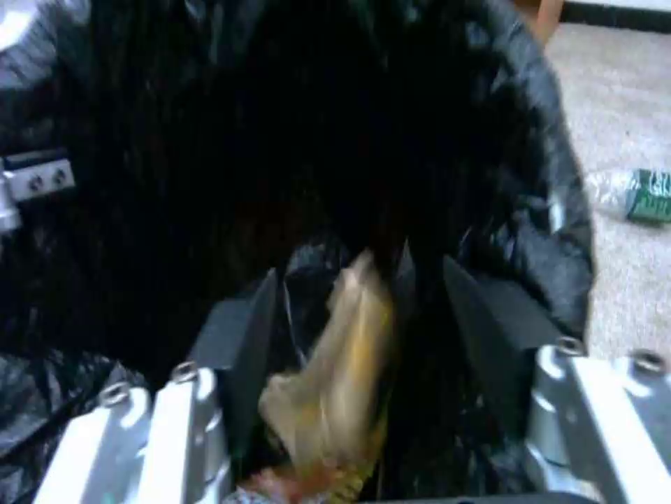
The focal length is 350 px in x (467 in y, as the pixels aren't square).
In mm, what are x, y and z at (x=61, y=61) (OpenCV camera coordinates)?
(-139, -71, 174)

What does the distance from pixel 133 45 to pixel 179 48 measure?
25 mm

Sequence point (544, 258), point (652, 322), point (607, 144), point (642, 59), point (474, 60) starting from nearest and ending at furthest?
point (544, 258)
point (474, 60)
point (652, 322)
point (607, 144)
point (642, 59)

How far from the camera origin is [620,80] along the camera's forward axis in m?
0.87

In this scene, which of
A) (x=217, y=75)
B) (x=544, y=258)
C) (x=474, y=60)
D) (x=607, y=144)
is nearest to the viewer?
(x=544, y=258)

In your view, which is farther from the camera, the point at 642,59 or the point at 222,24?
the point at 642,59

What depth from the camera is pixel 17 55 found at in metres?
0.16

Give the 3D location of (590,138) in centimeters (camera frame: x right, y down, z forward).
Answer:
(52.9, -17.0, 71.2)

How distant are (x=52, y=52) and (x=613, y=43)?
1321 mm

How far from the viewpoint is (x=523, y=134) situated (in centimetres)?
13.1

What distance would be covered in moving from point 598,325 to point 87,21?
1.839 feet

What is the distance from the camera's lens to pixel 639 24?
103.6 centimetres

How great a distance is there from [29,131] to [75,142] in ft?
0.07

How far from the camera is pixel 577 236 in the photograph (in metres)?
0.11

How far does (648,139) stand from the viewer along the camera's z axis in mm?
693

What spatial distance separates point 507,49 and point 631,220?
592 mm

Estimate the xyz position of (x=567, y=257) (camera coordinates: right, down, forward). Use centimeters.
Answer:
(7.3, 0.2, 10.9)

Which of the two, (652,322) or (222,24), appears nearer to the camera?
(222,24)

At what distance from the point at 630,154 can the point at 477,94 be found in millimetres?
733

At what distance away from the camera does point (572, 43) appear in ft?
3.40

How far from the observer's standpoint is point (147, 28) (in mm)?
197

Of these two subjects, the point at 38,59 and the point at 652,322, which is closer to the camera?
the point at 38,59

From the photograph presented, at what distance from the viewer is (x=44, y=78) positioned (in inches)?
6.66
